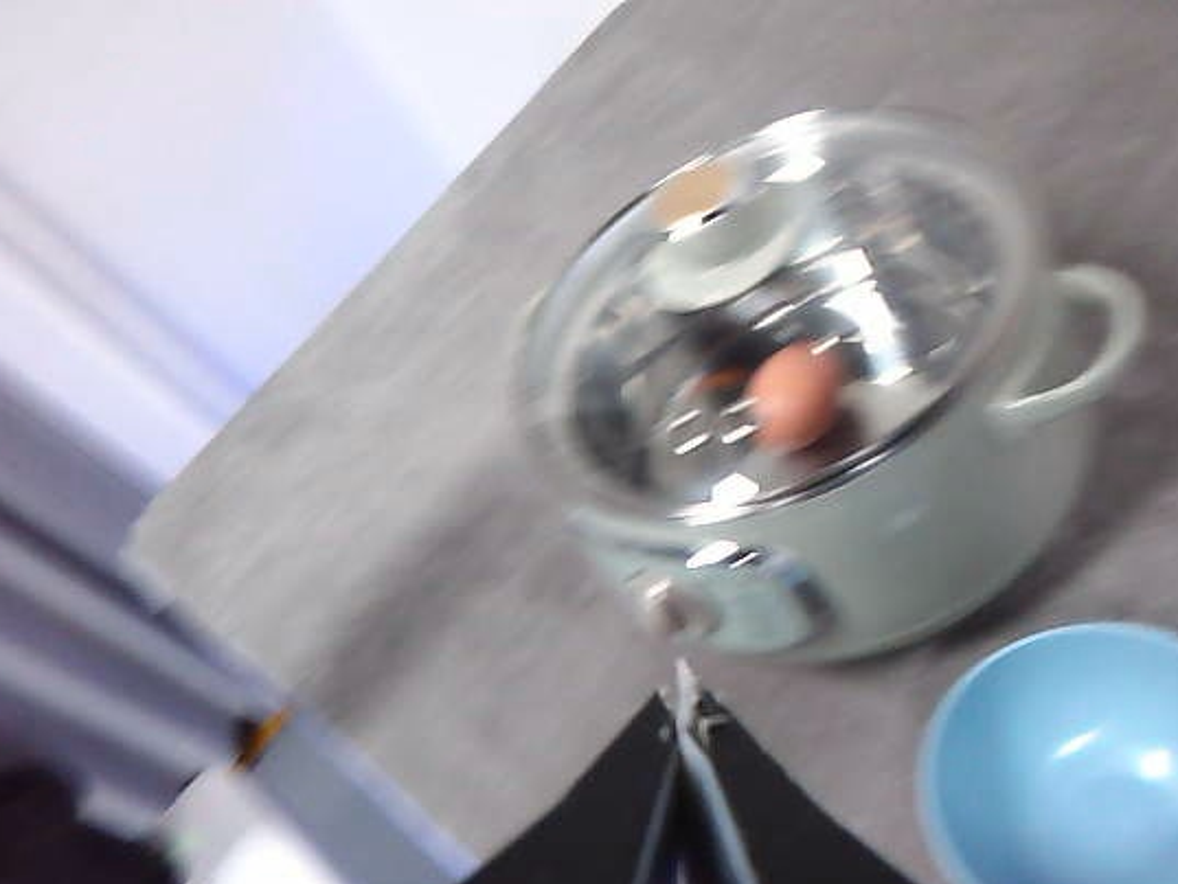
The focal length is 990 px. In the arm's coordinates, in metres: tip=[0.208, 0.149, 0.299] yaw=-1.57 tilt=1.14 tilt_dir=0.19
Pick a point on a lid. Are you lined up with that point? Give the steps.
Lid: pixel (790, 301)
Spot straight below the gripper: below the image
Gap right in the image ~ -0.020 m
Gap up in the image ~ 0.357 m
Image right, in the arm's axes = (cos(yaw), sin(yaw)) = (cos(-1.57), sin(-1.57)) = (0.001, -1.000)
Image up, in the arm's axes = (-sin(yaw), cos(yaw)) = (1.000, 0.001)
Move = gap right * image right + gap up * image up = -0.020 * (0.001, -1.000) + 0.357 * (1.000, 0.001) = (0.357, 0.020) m
New position = tip + move = (0.208, 0.149) + (0.357, 0.020) = (0.565, 0.169) m
Length of the move = sqrt(0.357**2 + 0.020**2) = 0.358 m
Lined up (within 0.02 m)? 0.358 >= 0.02, so no
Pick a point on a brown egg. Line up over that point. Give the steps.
Brown egg: pixel (795, 384)
Spot straight below the gripper: below the image
Gap right in the image ~ -0.021 m
Gap up in the image ~ 0.286 m
Image right, in the arm's axes = (cos(yaw), sin(yaw)) = (cos(-1.57), sin(-1.57)) = (0.001, -1.000)
Image up, in the arm's axes = (-sin(yaw), cos(yaw)) = (1.000, 0.001)
Move = gap right * image right + gap up * image up = -0.021 * (0.001, -1.000) + 0.286 * (1.000, 0.001) = (0.286, 0.021) m
New position = tip + move = (0.208, 0.149) + (0.286, 0.021) = (0.494, 0.170) m
Length of the move = sqrt(0.286**2 + 0.021**2) = 0.287 m
Lined up before moving (within 0.02 m)? 0.287 >= 0.02, so no
